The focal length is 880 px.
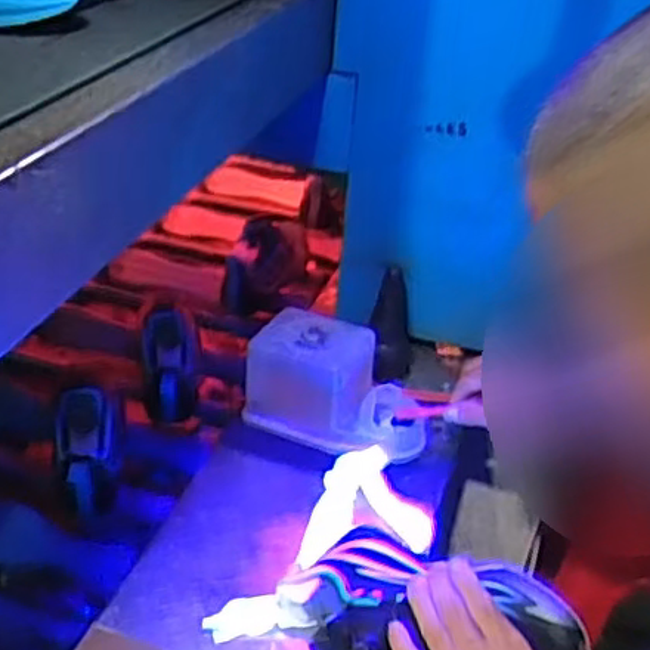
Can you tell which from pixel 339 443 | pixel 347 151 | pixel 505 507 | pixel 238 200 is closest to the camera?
pixel 339 443

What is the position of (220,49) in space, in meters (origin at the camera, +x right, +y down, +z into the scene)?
(-0.082, -0.210, 0.705)

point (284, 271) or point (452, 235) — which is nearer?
point (452, 235)

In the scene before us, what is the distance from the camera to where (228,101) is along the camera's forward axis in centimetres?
75.5

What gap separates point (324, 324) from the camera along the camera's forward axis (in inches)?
38.68

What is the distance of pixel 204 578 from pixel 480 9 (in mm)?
635

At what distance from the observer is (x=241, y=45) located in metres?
0.74

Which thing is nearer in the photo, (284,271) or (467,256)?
(467,256)

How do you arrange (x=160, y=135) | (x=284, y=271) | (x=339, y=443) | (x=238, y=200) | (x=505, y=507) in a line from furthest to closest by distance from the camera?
(x=238, y=200) → (x=284, y=271) → (x=505, y=507) → (x=339, y=443) → (x=160, y=135)

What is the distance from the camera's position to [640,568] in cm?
123.9

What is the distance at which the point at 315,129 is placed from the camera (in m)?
1.06

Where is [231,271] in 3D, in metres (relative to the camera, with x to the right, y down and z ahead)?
(-0.136, -0.075, 1.265)

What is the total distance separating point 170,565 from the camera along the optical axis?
2.601 feet

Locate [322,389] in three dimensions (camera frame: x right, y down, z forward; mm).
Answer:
(-3, 69, 937)

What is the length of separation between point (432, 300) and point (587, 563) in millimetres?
510

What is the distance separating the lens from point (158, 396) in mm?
1021

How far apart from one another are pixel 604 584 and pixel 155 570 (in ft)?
2.63

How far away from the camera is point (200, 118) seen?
2.321 feet

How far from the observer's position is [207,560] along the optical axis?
80.3 cm

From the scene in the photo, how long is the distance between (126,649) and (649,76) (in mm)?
557

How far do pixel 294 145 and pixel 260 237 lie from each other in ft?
0.99

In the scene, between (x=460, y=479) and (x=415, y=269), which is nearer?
(x=415, y=269)

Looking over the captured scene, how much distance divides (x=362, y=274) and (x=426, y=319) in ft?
0.35
